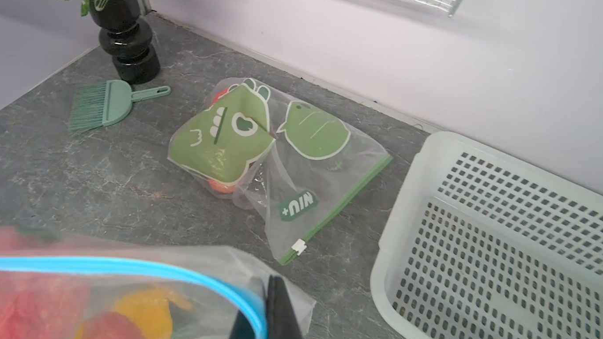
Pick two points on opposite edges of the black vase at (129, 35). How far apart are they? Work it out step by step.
Real size ≈ 10.2 cm
Opposite edges: (102, 48), (150, 26)
Size in pixels = √((150 - 102)² + (48 - 26)²) = 53 px
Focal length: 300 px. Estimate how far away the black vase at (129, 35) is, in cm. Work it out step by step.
Depth = focal length · real size / size in pixels = 300 · 10.2 / 53 = 57.7 cm
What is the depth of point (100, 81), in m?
0.66
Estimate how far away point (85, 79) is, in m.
0.66
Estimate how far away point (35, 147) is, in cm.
55.1
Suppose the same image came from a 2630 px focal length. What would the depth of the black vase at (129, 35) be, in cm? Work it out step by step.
Depth = focal length · real size / size in pixels = 2630 · 10.2 / 53 = 506.2 cm
